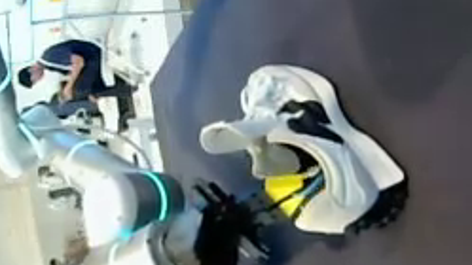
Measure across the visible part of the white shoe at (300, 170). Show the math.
Real size ≈ 13.7 cm
Edge pixels: (273, 201), (348, 118)
Size in the image = √((348 - 273)² + (201 - 118)²) = 112 px
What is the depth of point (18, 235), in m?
5.535
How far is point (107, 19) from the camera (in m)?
4.219
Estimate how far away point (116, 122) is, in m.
4.099
